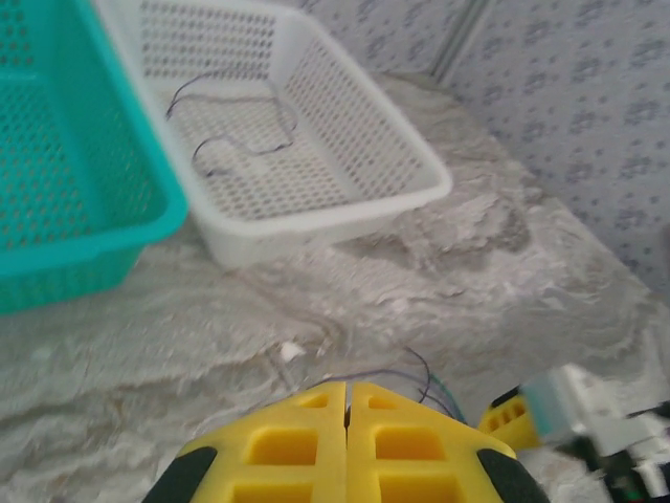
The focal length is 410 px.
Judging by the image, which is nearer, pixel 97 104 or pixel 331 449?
pixel 331 449

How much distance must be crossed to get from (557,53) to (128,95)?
716 mm

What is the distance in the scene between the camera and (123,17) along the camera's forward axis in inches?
16.79

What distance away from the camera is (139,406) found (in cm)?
28.3

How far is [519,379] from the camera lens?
424 mm

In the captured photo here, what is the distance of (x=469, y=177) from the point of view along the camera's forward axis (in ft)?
2.111

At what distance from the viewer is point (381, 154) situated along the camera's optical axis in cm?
46.9

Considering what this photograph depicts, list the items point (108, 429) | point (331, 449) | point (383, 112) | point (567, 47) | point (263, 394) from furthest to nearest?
point (567, 47), point (383, 112), point (263, 394), point (108, 429), point (331, 449)

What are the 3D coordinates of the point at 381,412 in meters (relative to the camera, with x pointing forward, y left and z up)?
(0.075, -0.008, -0.029)

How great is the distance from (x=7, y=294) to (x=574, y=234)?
0.711 meters

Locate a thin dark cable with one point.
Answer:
(428, 374)

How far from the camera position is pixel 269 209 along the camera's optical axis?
0.436 m

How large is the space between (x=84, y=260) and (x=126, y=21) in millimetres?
334

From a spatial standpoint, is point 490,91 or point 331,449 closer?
point 331,449

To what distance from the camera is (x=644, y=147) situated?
656 millimetres

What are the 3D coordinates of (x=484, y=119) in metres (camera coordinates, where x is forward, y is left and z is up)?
(0.854, -0.301, 0.276)

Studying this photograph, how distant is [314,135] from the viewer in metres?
0.536

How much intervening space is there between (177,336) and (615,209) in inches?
28.88
